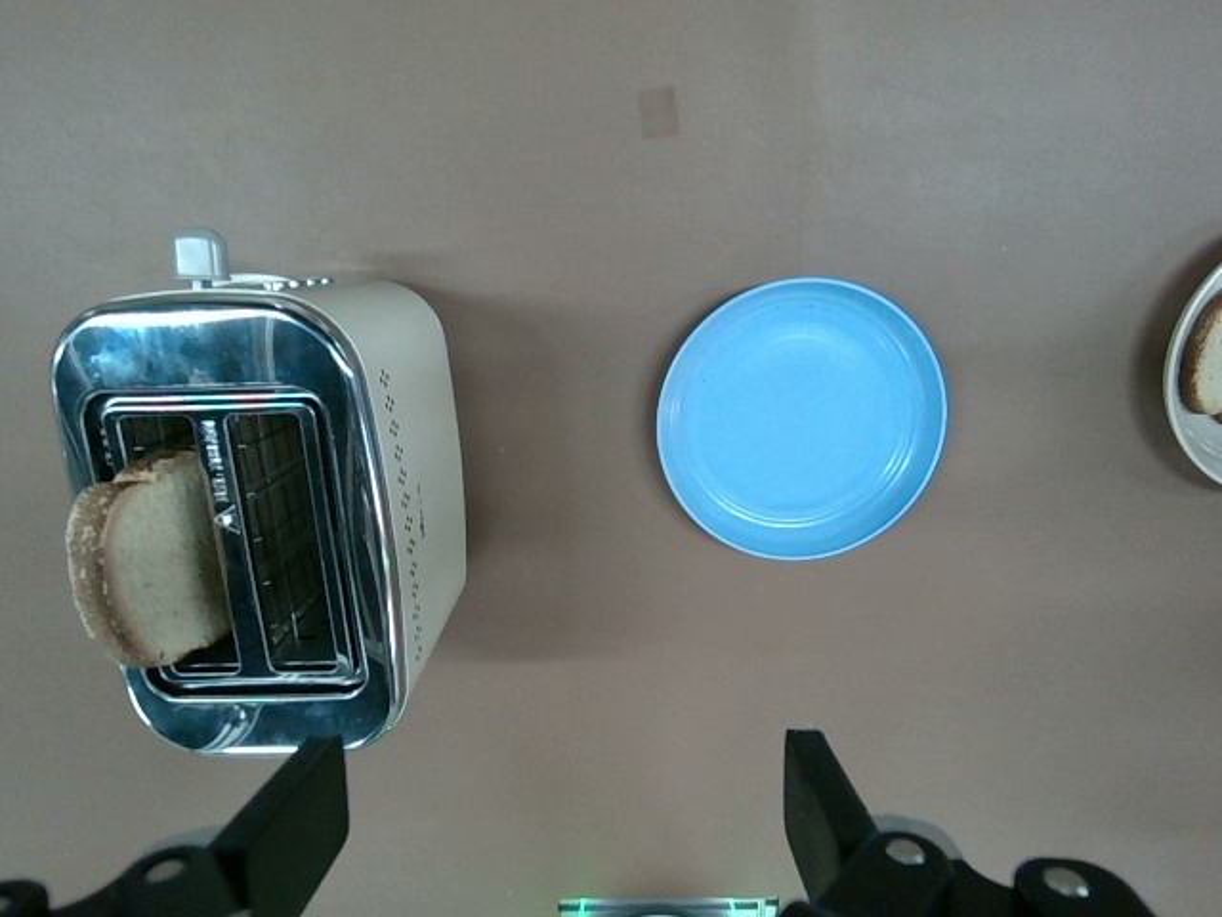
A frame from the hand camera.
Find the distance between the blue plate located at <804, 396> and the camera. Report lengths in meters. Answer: About 0.520 meters
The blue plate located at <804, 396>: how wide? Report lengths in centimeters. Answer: About 20.0 centimeters
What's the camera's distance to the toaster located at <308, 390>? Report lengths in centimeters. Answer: About 34.3 centimeters
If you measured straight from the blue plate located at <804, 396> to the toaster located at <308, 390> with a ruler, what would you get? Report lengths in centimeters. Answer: About 32.8 centimeters
